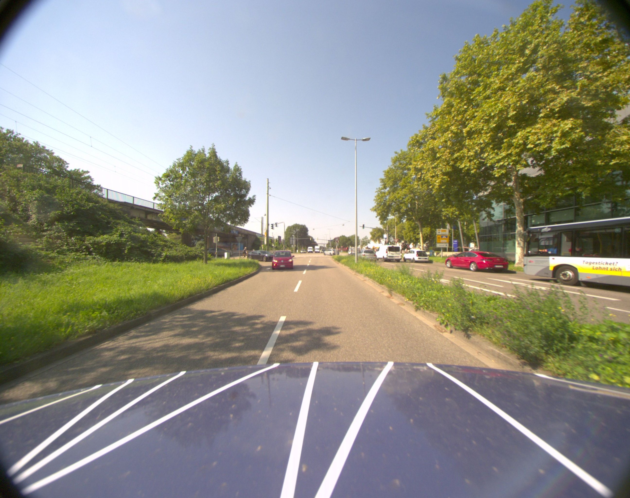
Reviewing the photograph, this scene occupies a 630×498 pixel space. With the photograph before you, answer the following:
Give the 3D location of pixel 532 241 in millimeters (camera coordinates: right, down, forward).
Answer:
(10862, -481, 11111)

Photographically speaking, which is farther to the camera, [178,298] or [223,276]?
[223,276]

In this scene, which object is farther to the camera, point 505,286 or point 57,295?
point 505,286

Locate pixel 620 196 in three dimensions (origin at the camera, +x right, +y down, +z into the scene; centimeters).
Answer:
(1710, -308, 1245)

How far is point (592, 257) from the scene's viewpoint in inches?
405

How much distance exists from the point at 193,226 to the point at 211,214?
2167mm

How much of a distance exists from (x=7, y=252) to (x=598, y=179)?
26910 millimetres

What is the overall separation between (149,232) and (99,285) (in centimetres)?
1285

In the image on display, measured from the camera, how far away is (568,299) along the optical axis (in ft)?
23.3

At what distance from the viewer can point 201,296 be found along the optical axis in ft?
24.3

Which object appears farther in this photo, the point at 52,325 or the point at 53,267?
the point at 53,267

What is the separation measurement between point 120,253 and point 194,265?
13.0 ft

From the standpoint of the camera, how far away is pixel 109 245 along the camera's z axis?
12.3 metres

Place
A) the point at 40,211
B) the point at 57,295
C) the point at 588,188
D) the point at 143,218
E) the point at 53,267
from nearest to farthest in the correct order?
the point at 57,295 → the point at 53,267 → the point at 40,211 → the point at 588,188 → the point at 143,218

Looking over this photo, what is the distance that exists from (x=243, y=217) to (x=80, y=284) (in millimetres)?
9108

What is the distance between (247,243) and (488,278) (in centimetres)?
6465

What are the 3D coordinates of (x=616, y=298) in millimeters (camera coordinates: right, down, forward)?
(10132, 1584, 7462)

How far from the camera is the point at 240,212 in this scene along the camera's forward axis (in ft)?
49.5

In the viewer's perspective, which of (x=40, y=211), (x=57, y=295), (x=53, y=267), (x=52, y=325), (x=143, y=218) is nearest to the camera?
(x=52, y=325)

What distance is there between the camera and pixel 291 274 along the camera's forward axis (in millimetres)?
14553

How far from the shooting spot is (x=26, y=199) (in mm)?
11972

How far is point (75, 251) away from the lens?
12.0 metres

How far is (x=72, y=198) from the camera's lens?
12.7 m
